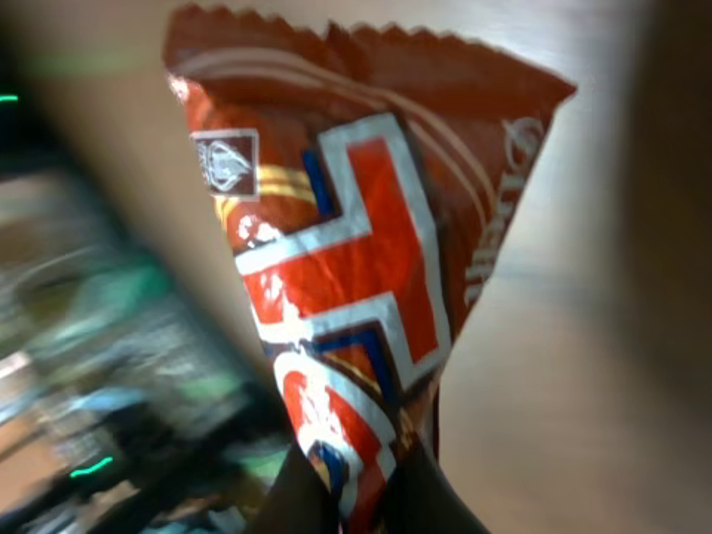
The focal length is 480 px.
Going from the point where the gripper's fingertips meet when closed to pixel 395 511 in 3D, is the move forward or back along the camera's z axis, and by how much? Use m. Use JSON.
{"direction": "back", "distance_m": 0.034}

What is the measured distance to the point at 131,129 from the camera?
249 mm

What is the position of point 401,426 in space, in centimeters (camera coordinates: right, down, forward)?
(0.6, 2.1, 6.2)

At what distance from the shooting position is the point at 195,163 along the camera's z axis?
0.730 feet

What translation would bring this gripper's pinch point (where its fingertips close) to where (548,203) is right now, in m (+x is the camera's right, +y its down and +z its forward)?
(0.050, -0.050, 0.025)

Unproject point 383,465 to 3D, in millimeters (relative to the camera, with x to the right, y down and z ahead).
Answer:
(4, 26, 62)

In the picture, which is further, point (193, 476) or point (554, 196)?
point (193, 476)

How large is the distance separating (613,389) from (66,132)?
0.336 metres

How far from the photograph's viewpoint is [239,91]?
0.196ft

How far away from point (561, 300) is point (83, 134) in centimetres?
29.0

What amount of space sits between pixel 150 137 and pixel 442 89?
0.214 metres

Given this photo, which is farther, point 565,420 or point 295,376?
point 565,420

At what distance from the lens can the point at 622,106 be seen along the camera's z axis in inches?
3.88

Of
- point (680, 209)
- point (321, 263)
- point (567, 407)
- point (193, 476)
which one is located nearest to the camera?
point (321, 263)

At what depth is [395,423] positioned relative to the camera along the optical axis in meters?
0.062

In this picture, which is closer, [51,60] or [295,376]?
[295,376]

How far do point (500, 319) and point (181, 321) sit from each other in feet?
0.743

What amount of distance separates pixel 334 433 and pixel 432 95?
0.045 m

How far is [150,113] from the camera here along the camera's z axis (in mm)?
226

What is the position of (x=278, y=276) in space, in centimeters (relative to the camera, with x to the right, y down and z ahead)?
(-1.0, 0.1, 6.1)

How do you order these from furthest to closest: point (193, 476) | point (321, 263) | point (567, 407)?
point (193, 476) → point (567, 407) → point (321, 263)

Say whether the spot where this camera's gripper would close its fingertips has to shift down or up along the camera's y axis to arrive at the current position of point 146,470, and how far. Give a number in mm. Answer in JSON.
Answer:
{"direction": "down", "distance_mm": 83}

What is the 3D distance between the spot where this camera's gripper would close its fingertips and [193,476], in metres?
0.211

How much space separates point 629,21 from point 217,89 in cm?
7.9

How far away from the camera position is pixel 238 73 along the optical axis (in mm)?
61

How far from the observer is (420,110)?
6.0 cm

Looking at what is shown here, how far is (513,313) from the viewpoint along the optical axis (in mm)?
144
